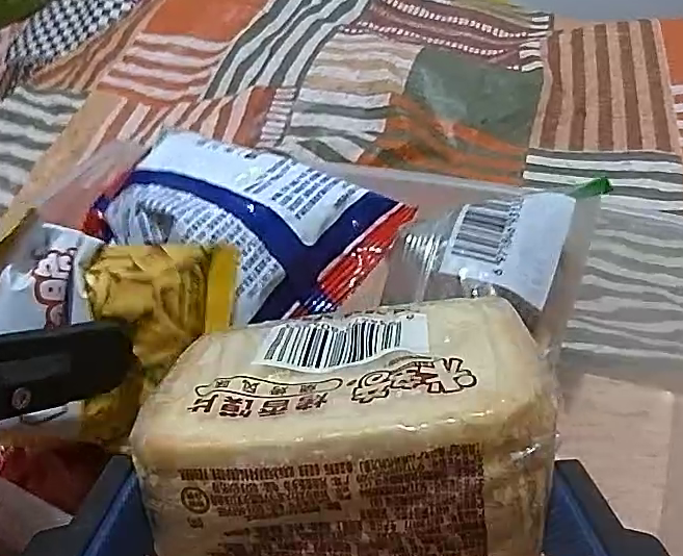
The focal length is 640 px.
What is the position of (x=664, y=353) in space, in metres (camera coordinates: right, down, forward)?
(0.119, 0.027, 0.215)

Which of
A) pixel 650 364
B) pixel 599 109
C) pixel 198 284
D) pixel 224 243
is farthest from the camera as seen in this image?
pixel 599 109

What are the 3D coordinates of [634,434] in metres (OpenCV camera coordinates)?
(0.103, 0.054, 0.204)

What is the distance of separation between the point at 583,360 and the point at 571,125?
33.0 centimetres

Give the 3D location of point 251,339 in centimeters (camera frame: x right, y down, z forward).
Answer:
(-1.9, 1.3, 13.2)

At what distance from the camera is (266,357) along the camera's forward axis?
0.410ft

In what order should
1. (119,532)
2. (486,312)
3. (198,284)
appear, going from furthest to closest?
(198,284) → (486,312) → (119,532)

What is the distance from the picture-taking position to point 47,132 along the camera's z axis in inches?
21.29

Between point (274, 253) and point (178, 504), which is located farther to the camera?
point (274, 253)

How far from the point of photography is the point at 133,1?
92.5 centimetres

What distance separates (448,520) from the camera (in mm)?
102

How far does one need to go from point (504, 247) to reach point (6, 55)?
42.60 inches

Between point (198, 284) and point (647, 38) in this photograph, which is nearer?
point (198, 284)

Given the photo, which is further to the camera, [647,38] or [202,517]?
[647,38]

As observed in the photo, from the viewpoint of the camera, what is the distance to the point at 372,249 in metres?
0.200

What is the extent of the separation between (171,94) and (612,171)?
39.3 centimetres

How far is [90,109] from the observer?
0.558m

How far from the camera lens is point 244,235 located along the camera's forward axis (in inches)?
7.53

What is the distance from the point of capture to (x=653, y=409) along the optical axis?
0.212m

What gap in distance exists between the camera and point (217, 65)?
1.890 feet

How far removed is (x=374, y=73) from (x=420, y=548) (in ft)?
1.499

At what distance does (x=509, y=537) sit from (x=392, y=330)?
0.152 feet

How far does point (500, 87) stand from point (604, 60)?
0.414 feet
